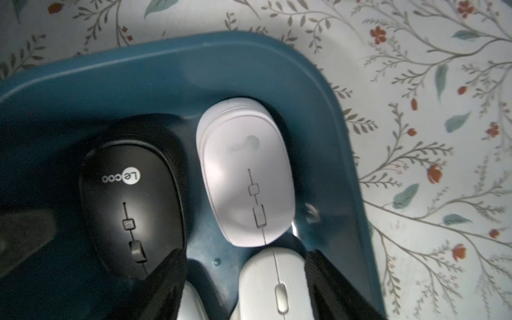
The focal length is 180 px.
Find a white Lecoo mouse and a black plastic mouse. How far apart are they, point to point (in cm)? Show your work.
White Lecoo mouse: at (246, 169), depth ≈ 10.8 cm
Black plastic mouse: at (132, 177), depth ≈ 10.6 cm
Difference across the image ≈ 6.7 cm
Depth difference = 10.8 − 10.6 = 0.2 cm
Total distance = √(difference across the image² + depth difference²) = √(6.7² + 0.2²) = 6.7 cm
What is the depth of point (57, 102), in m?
0.085
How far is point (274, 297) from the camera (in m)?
0.123
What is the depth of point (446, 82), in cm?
16.4
